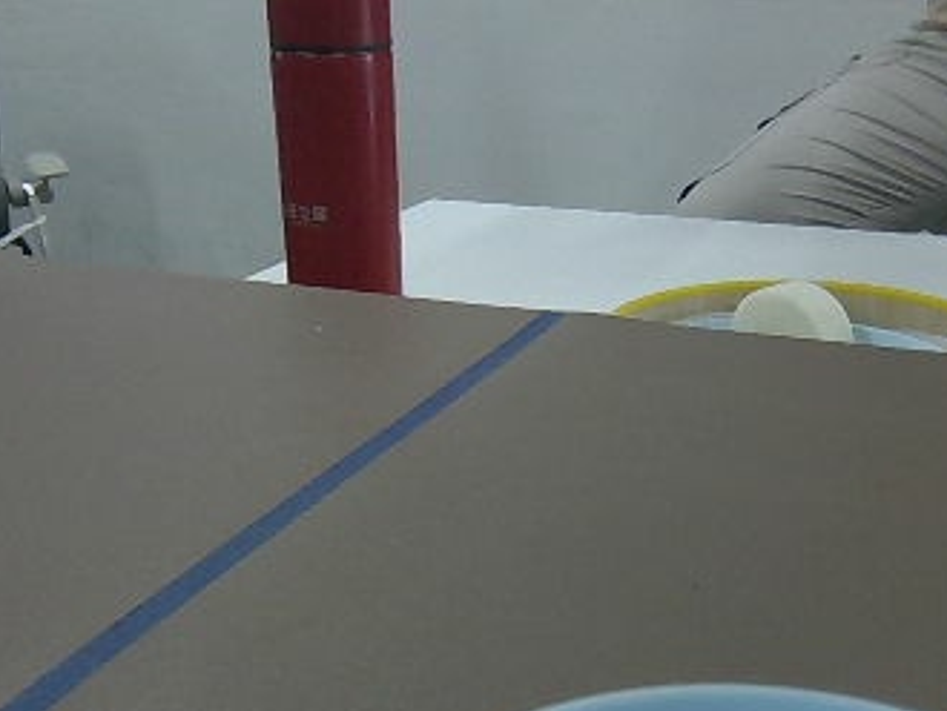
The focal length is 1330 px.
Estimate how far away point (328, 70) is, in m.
0.678
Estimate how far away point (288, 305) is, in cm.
59.5
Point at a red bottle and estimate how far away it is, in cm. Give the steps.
Location: (334, 53)
Edge pixels: (278, 144), (393, 137)
Size in pixels = √((393 − 278)² + (144 − 137)²) = 115 px
True size ≈ 6.1 cm
Distance = focal length × true size / size in pixels = 1330 × 6.1 / 115 = 70.5 cm
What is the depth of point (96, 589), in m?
0.355
